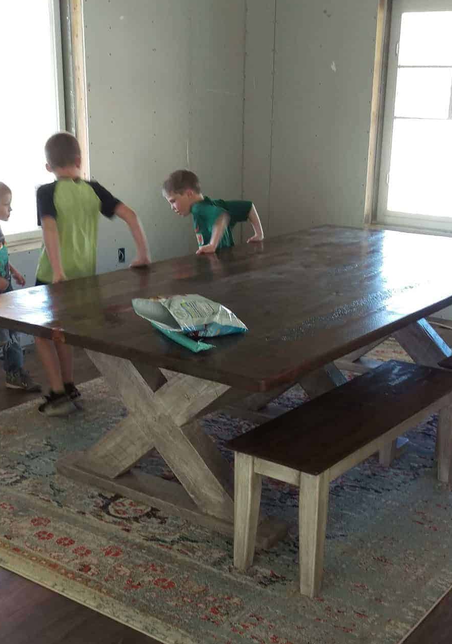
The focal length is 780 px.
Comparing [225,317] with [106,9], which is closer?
[225,317]

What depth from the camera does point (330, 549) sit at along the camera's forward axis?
2.37 m

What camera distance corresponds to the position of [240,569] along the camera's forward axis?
2.26 metres

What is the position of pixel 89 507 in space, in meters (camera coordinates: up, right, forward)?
(-0.61, -0.45, 2.59)

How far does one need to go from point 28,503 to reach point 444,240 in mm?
2400

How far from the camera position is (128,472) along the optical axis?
107 inches

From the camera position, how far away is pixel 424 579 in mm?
2229

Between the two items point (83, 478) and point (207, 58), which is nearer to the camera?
point (83, 478)

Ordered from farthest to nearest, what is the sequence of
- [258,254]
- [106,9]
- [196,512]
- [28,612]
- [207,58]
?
[207,58] > [106,9] > [258,254] > [196,512] > [28,612]

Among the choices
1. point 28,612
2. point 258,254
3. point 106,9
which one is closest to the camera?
point 28,612

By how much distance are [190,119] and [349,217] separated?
1.24 m

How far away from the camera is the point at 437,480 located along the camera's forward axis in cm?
283

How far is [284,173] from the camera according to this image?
545cm

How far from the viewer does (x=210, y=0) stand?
503cm

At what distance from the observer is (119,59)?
14.6 ft

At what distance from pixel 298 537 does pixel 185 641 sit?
593mm

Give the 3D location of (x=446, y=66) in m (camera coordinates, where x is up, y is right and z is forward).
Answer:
(1.57, 1.36, 4.76)

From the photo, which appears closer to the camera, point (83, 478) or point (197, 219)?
point (83, 478)

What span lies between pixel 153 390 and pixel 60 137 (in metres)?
1.19

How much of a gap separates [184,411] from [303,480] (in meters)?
0.47

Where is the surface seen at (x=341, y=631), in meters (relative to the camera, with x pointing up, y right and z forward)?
(-0.79, 0.30, 2.00)

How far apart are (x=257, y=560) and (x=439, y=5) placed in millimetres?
3740

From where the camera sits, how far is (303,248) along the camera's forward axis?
3.55 m
